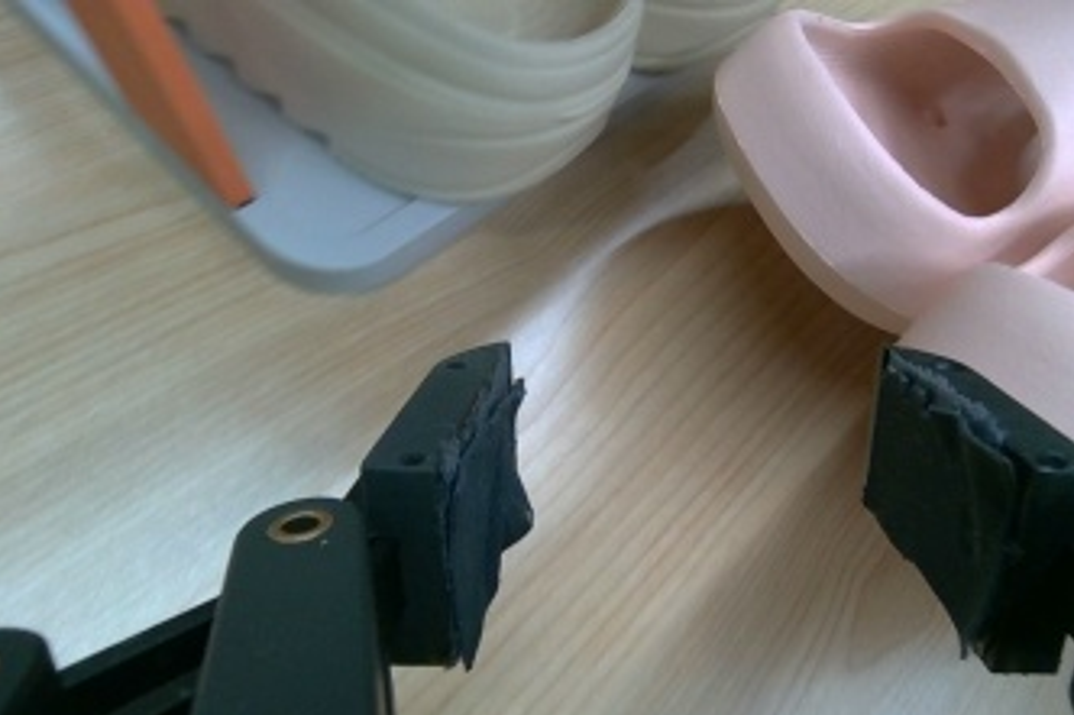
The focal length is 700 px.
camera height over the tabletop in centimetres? 17.2 cm
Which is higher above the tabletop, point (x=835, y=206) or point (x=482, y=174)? Point (x=835, y=206)
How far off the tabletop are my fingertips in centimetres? 7.9 cm
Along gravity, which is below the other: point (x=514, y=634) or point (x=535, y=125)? Point (x=514, y=634)
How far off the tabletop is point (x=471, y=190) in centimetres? 2.0 cm
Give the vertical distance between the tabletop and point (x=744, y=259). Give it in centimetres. 0.0 cm
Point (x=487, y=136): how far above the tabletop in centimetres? 4.0 cm
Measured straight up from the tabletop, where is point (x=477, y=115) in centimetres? 4.5 cm
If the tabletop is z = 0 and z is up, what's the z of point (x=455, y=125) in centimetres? 4.1 cm
